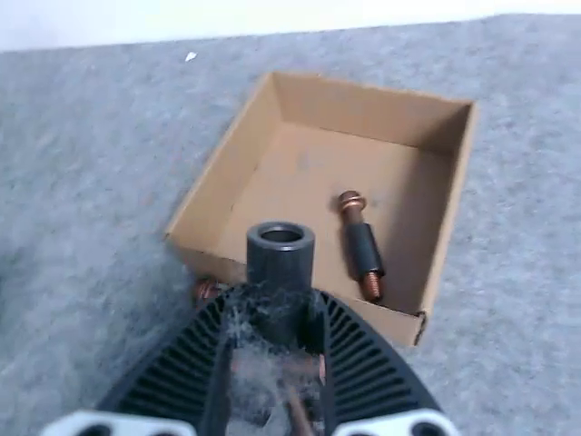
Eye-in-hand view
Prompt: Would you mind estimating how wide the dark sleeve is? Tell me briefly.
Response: The true width of the dark sleeve is 1.8 cm.

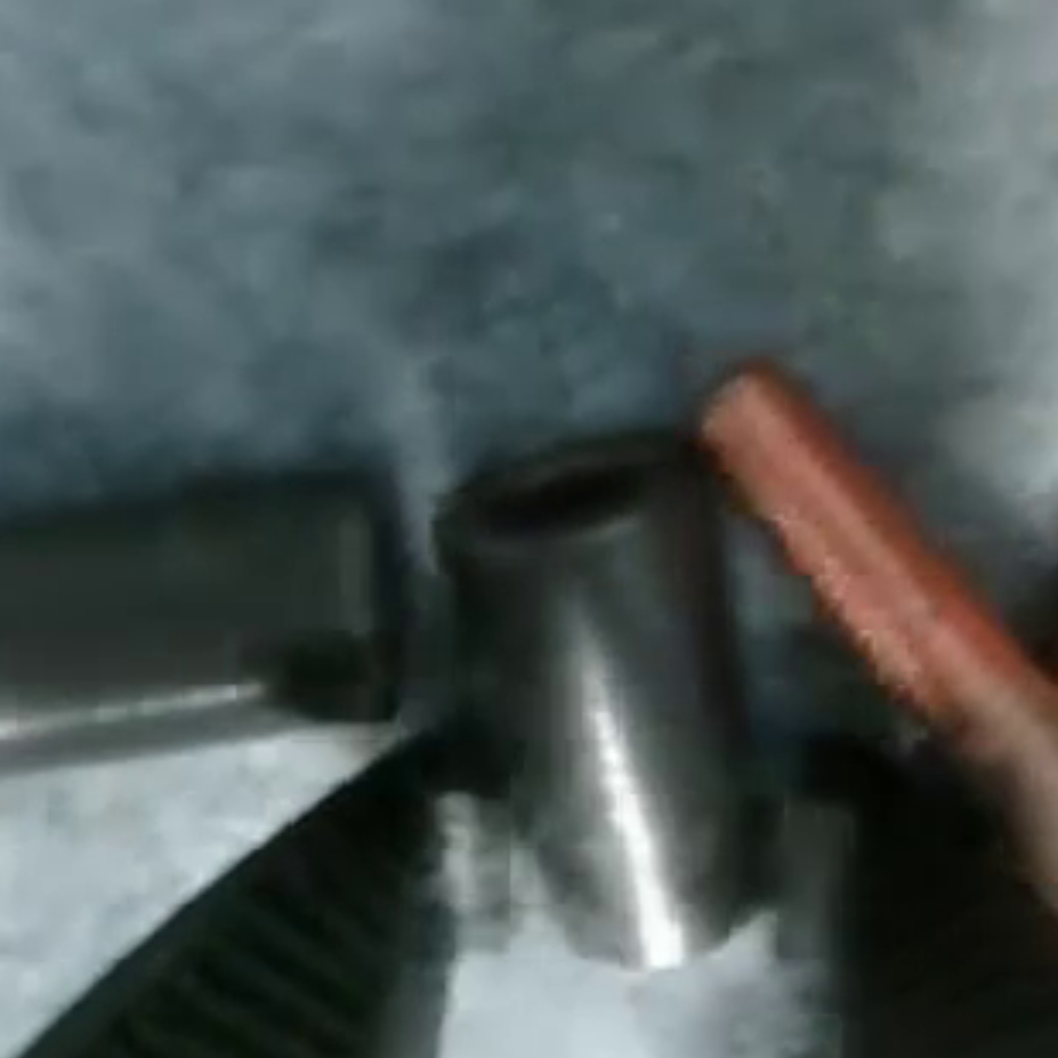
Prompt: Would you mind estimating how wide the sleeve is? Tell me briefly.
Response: The true width of the sleeve is 1.6 cm.

